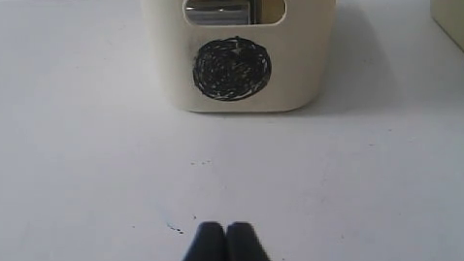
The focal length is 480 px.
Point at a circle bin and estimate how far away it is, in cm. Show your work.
Position in the image: (255, 59)
Edges: (143, 15), (333, 15)
Size in pixels = 333 - 143 = 190 px
Actual size ~ 15.8 cm
Depth = focal length * actual size / size in pixels = 480 * 15.8 / 190 = 39.9 cm
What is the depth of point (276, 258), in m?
0.30
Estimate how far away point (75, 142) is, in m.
0.42
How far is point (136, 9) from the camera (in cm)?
66.0
